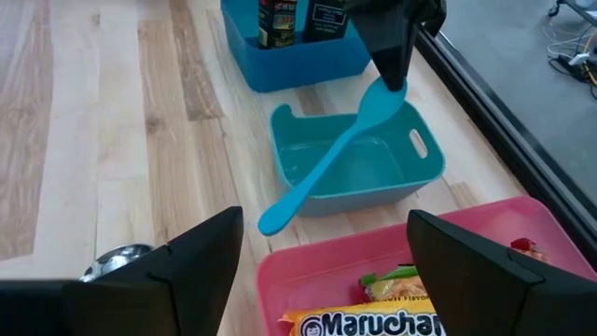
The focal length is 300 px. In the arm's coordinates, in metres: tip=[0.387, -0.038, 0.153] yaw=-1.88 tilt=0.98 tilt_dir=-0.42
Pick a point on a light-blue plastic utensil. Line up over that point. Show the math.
Light-blue plastic utensil: at (382, 102)
Where the gripper would land: (280, 308)
Offset right in the picture: about 0.073 m
Offset up in the picture: about 0.147 m
Picture right, in the arm's axes = (cos(yaw), sin(yaw)) = (cos(-1.88), sin(-1.88)) = (-0.304, -0.953)
Picture up, in the arm's axes = (-sin(yaw), cos(yaw)) = (0.953, -0.304)
Move = offset right * picture right + offset up * picture up = 0.073 * (-0.304, -0.953) + 0.147 * (0.953, -0.304) = (0.118, -0.114) m
Goal = tip + move = (0.387, -0.038) + (0.118, -0.114) = (0.505, -0.152) m
Distance to move = sqrt(0.118^2 + (-0.114)^2) = 0.164 m
Lined up to begin with (within 0.02 m)? 0.164 >= 0.02, so no
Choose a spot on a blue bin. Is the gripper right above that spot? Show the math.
Blue bin: at (301, 64)
Where the gripper would land: (280, 308)
Offset right in the picture: about 0.011 m
Offset up in the picture: about 0.254 m
Picture right, in the arm's axes = (cos(yaw), sin(yaw)) = (cos(-1.88), sin(-1.88)) = (-0.304, -0.953)
Picture up, in the arm's axes = (-sin(yaw), cos(yaw)) = (0.953, -0.304)
Move = offset right * picture right + offset up * picture up = 0.011 * (-0.304, -0.953) + 0.254 * (0.953, -0.304) = (0.239, -0.088) m
Goal = tip + move = (0.387, -0.038) + (0.239, -0.088) = (0.626, -0.126) m
Distance to move = sqrt(0.239^2 + (-0.088)^2) = 0.255 m
Lined up (within 0.02 m)? 0.255 >= 0.02, so no
